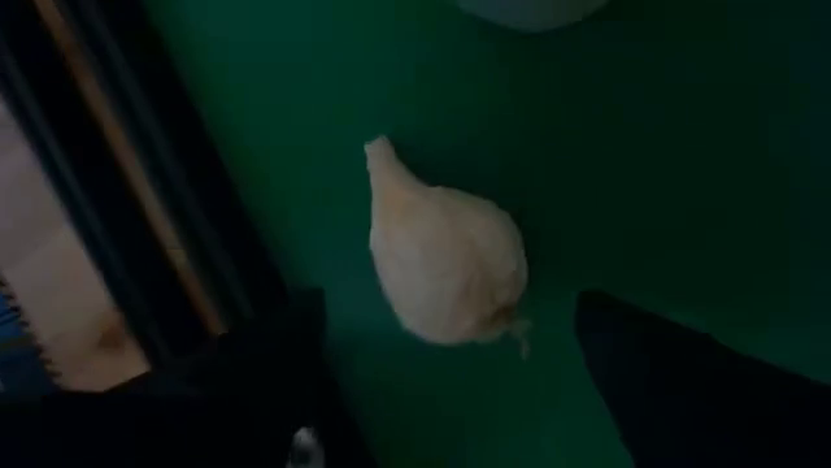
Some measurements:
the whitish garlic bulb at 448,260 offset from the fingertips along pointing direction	0.7 inches
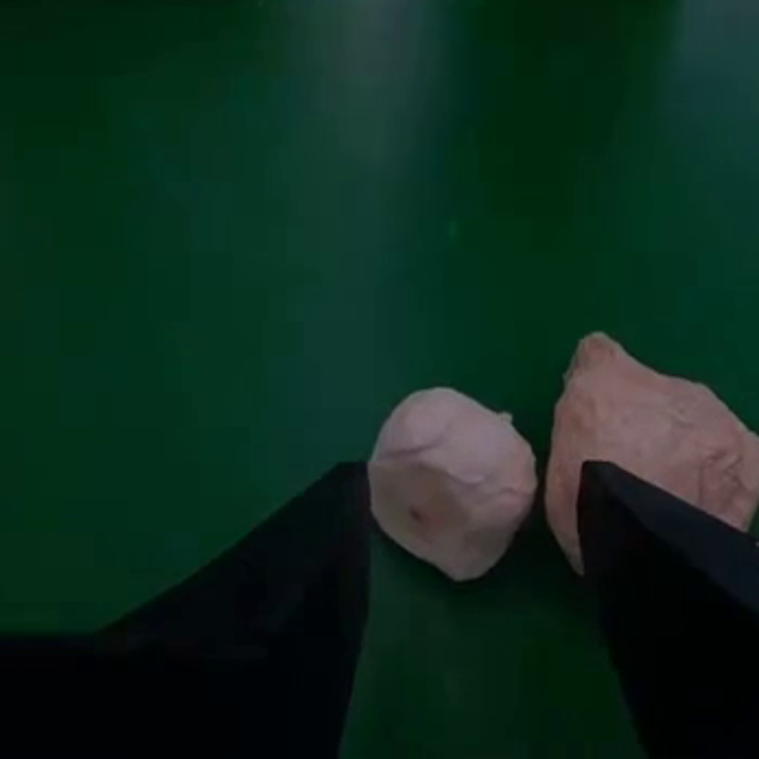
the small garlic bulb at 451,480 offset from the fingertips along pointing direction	0.8 inches
